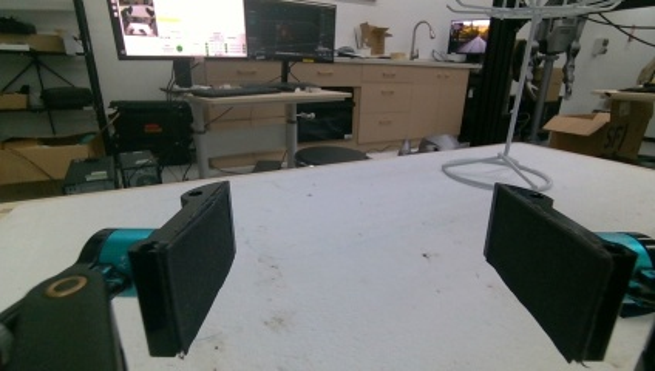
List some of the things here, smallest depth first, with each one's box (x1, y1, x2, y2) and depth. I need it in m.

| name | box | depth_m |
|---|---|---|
| white desk | [0, 144, 655, 371] | 0.247 |
| cardboard box | [544, 100, 653, 159] | 1.373 |
| black stool | [295, 145, 369, 167] | 1.406 |
| computer monitor | [107, 0, 247, 60] | 1.437 |
| black computer keyboard | [190, 87, 280, 97] | 1.467 |
| white desk | [187, 90, 351, 178] | 1.741 |
| computer monitor | [244, 0, 337, 80] | 1.825 |
| cardboard box | [0, 133, 104, 186] | 1.928 |
| wooden drawer cabinet | [204, 60, 281, 85] | 2.161 |
| cardboard box | [0, 34, 65, 53] | 2.176 |
| black shelf | [0, 0, 110, 148] | 2.363 |
| wooden drawer cabinet | [292, 63, 361, 87] | 2.388 |
| wooden drawer cabinet | [358, 113, 408, 144] | 2.729 |
| cardboard box | [360, 23, 391, 56] | 2.826 |
| computer monitor | [448, 19, 491, 62] | 3.139 |

